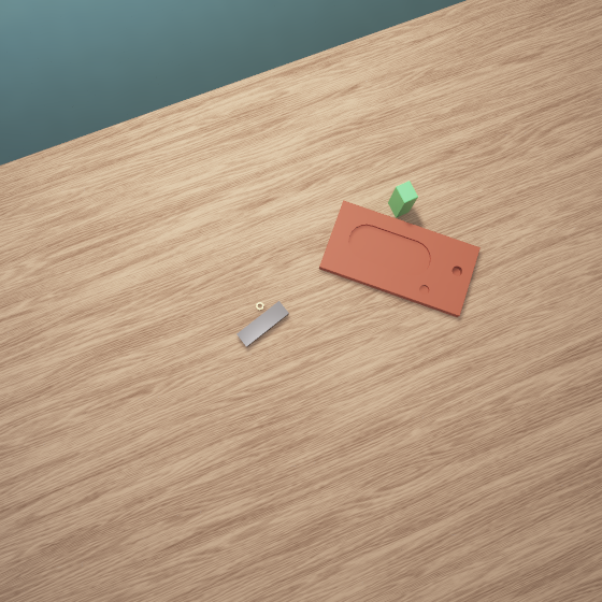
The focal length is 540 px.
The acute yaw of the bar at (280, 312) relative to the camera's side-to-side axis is 39°.
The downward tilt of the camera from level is 79°.
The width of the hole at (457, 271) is 0.014 m.
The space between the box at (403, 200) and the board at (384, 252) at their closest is 0.005 m.
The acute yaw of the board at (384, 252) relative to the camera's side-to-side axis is 20°.
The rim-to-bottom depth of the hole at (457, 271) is 0.009 m.
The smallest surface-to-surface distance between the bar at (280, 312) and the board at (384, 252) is 0.071 m.
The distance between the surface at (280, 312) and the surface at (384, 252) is 0.163 m.
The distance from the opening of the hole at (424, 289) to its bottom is 0.004 m.
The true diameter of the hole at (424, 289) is 0.013 m.
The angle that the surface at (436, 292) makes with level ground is 0°.
